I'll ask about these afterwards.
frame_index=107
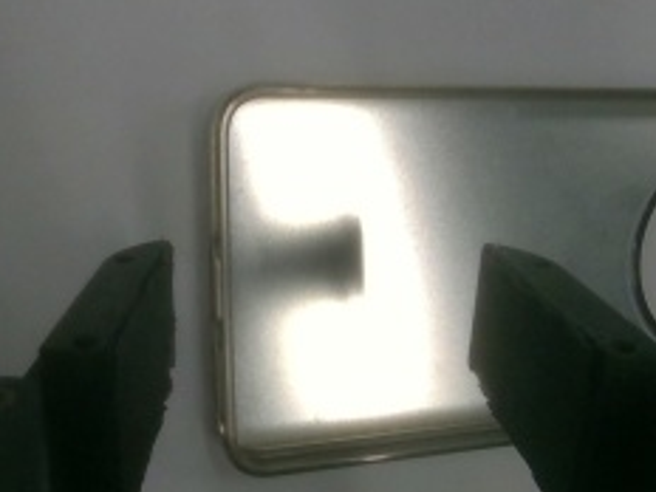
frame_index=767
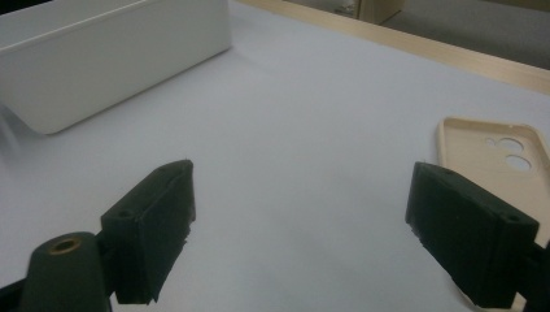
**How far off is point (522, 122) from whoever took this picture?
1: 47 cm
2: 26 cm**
2

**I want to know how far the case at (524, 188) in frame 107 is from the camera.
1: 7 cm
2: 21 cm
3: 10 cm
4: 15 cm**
4

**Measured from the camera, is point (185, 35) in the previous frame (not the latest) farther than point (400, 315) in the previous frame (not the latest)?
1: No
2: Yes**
1

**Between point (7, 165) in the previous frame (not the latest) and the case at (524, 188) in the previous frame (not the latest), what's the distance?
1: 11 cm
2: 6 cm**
1

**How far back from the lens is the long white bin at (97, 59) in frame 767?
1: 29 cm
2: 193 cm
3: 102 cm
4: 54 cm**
1

